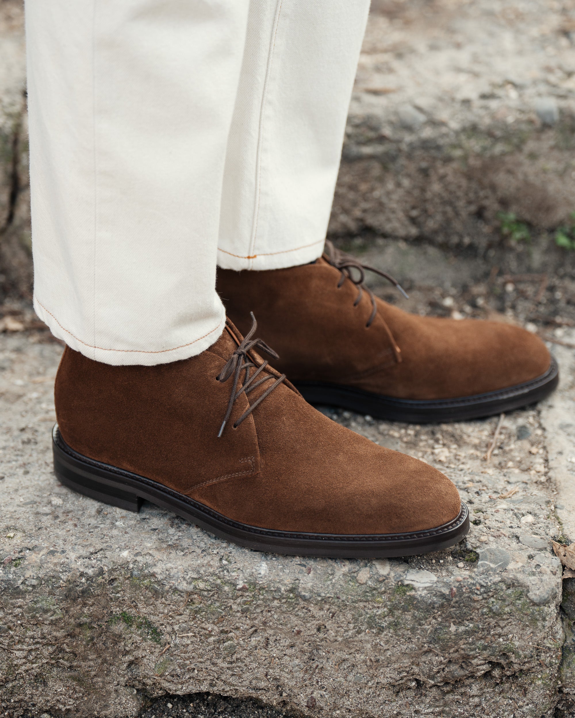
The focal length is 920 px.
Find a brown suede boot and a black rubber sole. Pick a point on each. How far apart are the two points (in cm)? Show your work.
Brown suede boot: pixel (243, 458), depth ≈ 59.6 cm
Black rubber sole: pixel (233, 530), depth ≈ 61.5 cm
Gap across the image ≈ 5.1 cm
Depth gap = 61.5 - 59.6 = 1.9 cm
Total distance = √(gap across the image² + depth gap²) = √(5.1² + 1.9²) = 5.4 cm
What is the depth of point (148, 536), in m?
0.64
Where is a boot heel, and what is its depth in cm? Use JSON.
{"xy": [92, 480], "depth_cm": 64.0}
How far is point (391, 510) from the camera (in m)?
0.59
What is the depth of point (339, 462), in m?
0.61
